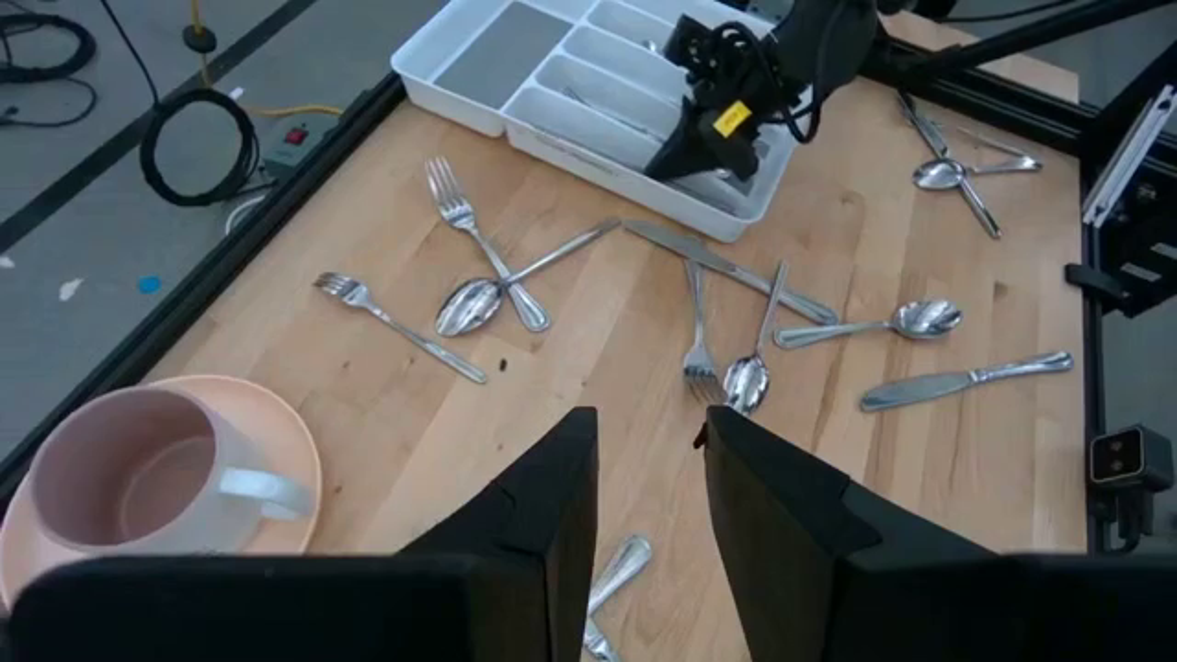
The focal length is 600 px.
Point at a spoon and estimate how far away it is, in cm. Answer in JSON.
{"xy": [922, 320], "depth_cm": 53.4}
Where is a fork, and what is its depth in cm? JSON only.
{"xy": [341, 285], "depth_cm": 49.1}
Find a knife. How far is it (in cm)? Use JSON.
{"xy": [916, 388], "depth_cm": 51.7}
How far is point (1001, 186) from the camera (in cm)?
66.1
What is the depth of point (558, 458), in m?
0.084
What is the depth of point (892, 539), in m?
0.061
